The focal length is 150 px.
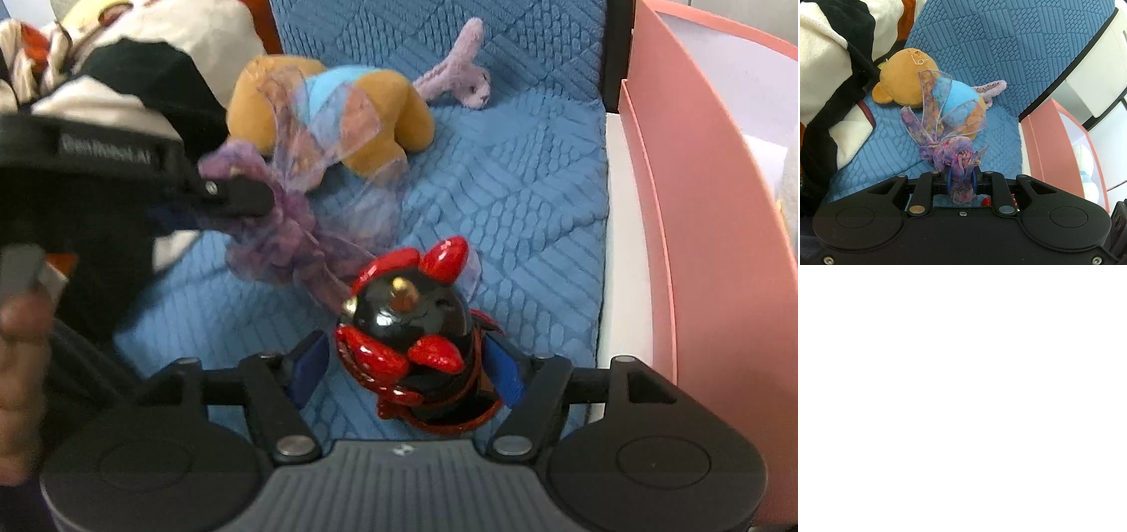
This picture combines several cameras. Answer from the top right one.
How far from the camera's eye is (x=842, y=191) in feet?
0.468

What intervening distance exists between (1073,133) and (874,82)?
632 millimetres

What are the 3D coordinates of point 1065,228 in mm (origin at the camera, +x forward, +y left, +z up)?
(38, -42, -40)

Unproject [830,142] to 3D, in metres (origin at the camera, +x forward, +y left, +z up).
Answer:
(0.146, 0.168, -0.020)

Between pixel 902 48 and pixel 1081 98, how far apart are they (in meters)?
0.550

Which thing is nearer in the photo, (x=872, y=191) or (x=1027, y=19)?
(x=872, y=191)

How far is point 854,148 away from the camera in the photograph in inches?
7.11

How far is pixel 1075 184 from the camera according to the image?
22.3 cm

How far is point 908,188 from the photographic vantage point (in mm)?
89

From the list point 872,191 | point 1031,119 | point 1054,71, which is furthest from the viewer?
point 1031,119

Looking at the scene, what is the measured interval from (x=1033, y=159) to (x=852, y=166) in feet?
1.260

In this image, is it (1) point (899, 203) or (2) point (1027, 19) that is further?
(2) point (1027, 19)

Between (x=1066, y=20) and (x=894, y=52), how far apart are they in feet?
1.327

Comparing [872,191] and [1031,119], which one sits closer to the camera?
[872,191]

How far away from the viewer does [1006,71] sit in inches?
13.55

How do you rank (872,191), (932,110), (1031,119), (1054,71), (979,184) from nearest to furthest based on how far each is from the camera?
1. (872,191)
2. (979,184)
3. (932,110)
4. (1054,71)
5. (1031,119)

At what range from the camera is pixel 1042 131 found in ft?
1.169

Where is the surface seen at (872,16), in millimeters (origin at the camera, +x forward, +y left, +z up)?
(164, 137, 176)

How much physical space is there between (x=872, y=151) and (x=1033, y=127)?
0.389 m

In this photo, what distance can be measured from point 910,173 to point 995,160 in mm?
175

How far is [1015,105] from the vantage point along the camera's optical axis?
403 millimetres

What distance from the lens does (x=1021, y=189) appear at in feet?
0.259

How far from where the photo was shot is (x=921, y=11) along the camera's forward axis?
0.251 metres
